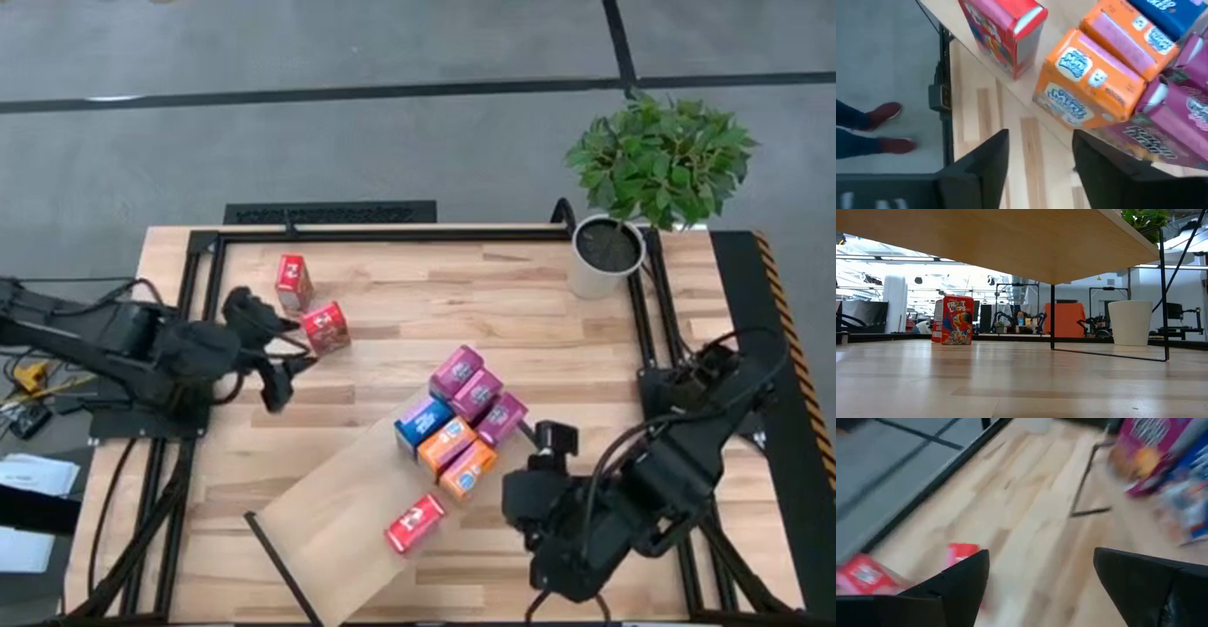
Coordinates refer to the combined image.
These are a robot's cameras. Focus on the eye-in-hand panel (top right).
claw alignment to the orange box @ <1091, 81>:
right 3.6 centimeters; up 2.5 centimeters
end effector to the orange box @ <1091, 81> axial:
3.3 centimeters
